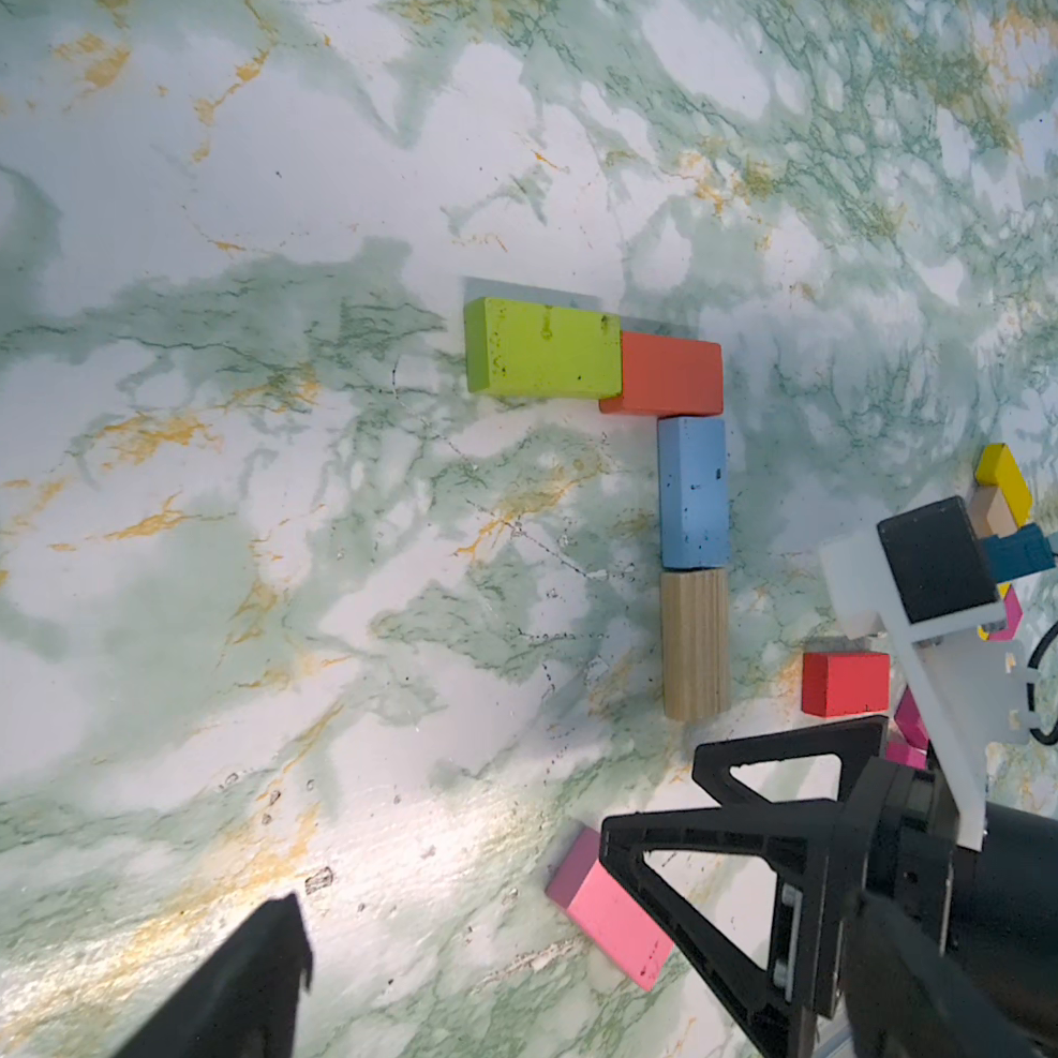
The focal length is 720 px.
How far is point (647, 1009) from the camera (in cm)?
31.1
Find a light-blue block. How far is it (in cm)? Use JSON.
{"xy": [687, 437], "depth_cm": 30.5}
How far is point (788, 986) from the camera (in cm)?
19.1
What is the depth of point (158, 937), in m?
0.199
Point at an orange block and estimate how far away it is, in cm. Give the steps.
Pixel: (672, 374)
Edges: (660, 417), (667, 337)
Span in pixels = √((667 - 660)² + (417 - 337)²) = 80 px
Actual span ≈ 3.1 cm
Distance from the camera = focal length · actual span / span in pixels = 720 · 3.1 / 80 = 27.9 cm
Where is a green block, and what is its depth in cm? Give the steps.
Pixel: (544, 352)
Edges: (541, 397), (545, 305)
Span in pixels = √((545 - 541)² + (397 - 305)²) = 92 px
Actual span ≈ 3.1 cm
Distance from the camera = focal length · actual span / span in pixels = 720 · 3.1 / 92 = 24.3 cm
